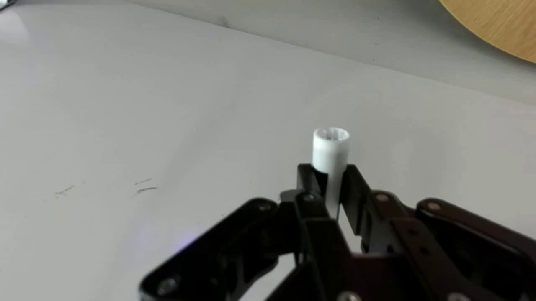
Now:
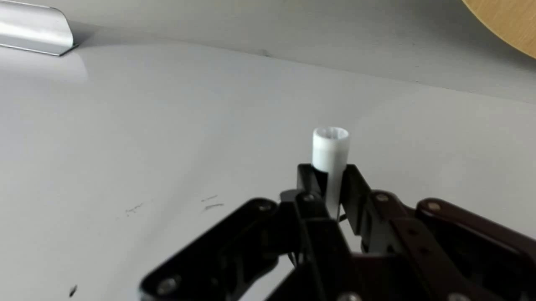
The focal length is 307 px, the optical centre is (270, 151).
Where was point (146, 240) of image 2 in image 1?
[73, 224]
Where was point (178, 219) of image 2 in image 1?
[109, 202]
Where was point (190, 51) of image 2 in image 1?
[141, 16]
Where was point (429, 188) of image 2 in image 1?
hidden
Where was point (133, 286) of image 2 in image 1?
[57, 270]
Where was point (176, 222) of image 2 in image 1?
[106, 206]
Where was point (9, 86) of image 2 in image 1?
out of view
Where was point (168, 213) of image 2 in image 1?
[99, 196]
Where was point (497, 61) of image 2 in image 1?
[456, 44]
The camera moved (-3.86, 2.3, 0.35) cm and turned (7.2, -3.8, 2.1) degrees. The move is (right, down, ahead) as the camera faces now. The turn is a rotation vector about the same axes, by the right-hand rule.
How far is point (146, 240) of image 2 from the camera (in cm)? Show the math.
Same point in image 1: (73, 224)
Lens distortion: small
With the camera's turn undone = (73, 224) rotated by (-7.2, 3.8, -2.1) degrees = (97, 269)
Disparity in x = 97 − 146 = -49 px
Pixels from centre = 97 − 270 = -173 px
Depth = (focal length × move right − pixels from centre × move ahead) / disparity = (307 × (-3.86) − (-173) × 0.35) / (-49) = (-1185.02 − (-60.55)) / (-49) = -1124.47 / (-49) = 22.9 cm
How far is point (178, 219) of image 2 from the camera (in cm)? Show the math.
Same point in image 1: (109, 202)
Lens distortion: small
With the camera's turn undone = (109, 202) rotated by (-7.2, 3.8, -2.1) degrees = (132, 246)
Disparity in x = 132 − 178 = -46 px
Pixels from centre = 132 − 270 = -138 px
Depth = (focal length × move right − pixels from centre × move ahead) / disparity = (307 × (-3.86) − (-138) × 0.35) / (-46) = (-1185.02 − (-48.3)) / (-46) = -1136.72 / (-46) = 24.7 cm
